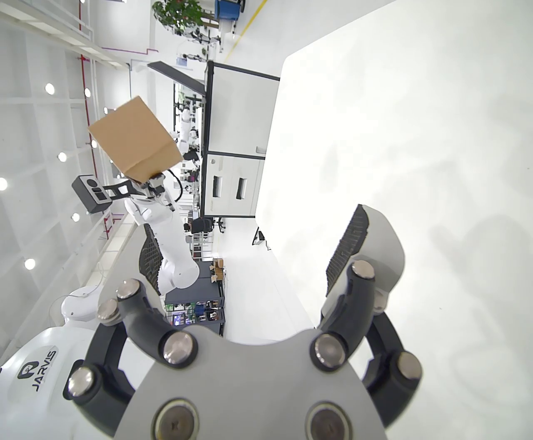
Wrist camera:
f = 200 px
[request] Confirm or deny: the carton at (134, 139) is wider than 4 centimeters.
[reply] yep
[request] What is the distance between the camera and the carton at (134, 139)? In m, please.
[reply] About 0.257 meters.
